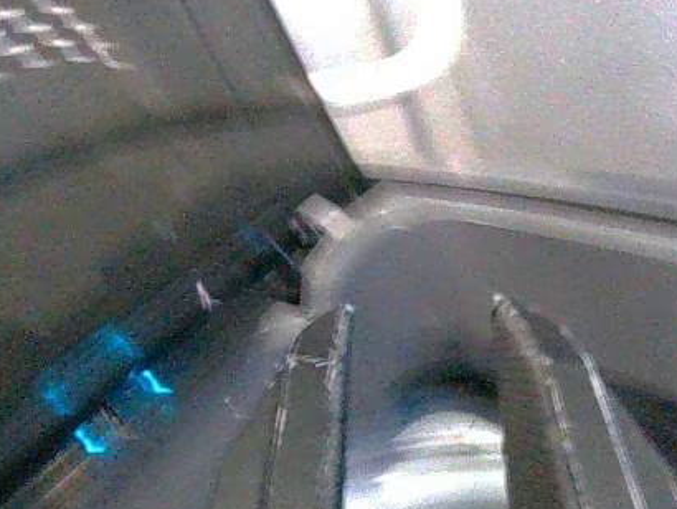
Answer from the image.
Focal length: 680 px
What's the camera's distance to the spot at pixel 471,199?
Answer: approximately 11.9 in
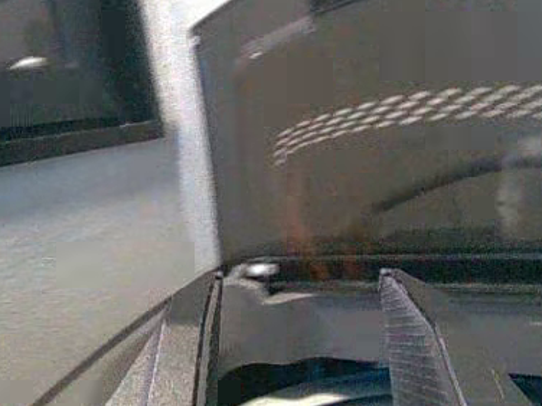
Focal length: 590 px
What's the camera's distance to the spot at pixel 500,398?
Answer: approximately 3.0 in
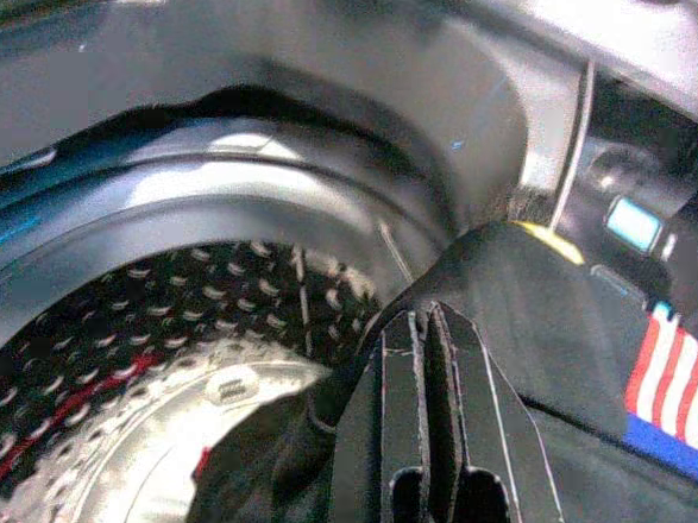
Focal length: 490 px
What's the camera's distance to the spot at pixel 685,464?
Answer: approximately 4.4 in
